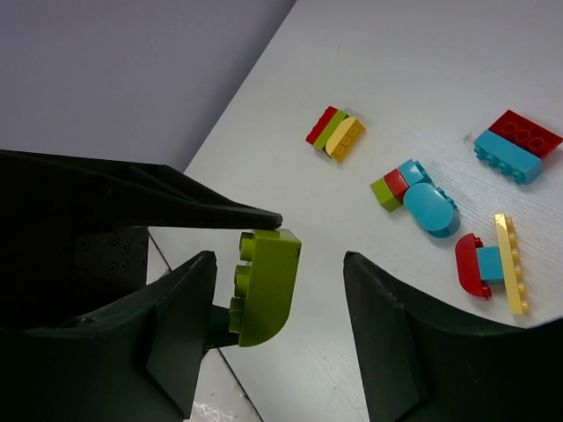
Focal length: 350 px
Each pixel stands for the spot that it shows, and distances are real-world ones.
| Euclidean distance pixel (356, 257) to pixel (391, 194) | 30.3 cm |
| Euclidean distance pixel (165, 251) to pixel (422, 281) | 50.2 cm |
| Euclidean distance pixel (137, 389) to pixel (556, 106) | 46.2 cm |
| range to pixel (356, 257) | 13.1 cm |
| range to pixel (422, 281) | 38.8 cm |
